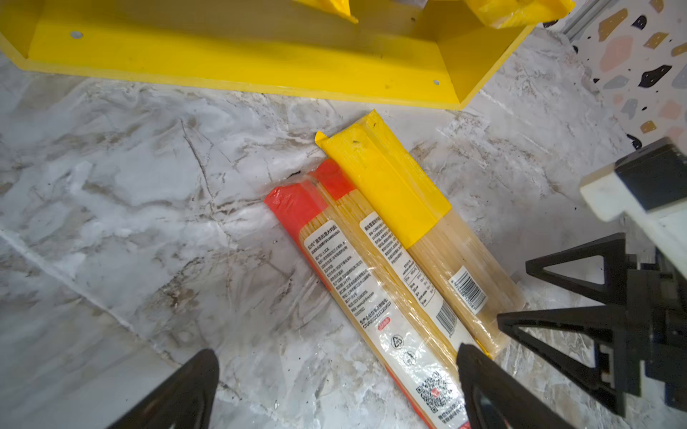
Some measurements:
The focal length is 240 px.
[request] For this image, determine the depth of the spot at pixel <541, 389>. Round it.
[reply] Its depth is about 10 in.
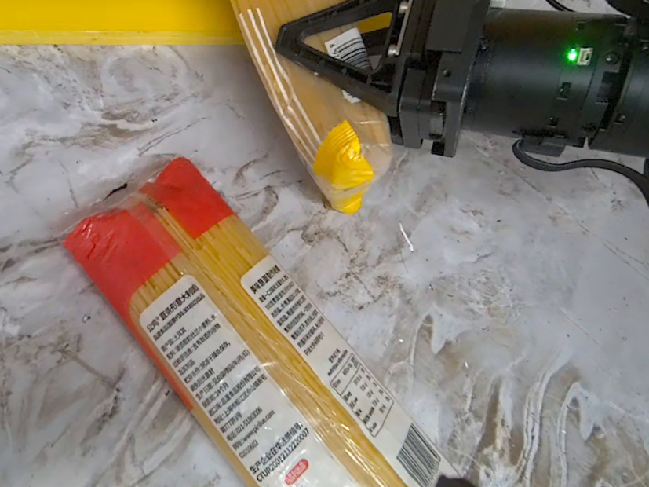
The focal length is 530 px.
[request] For this image, determine the depth of the spot at pixel <158, 67>. Round it.
[reply] Its depth is about 13 in.
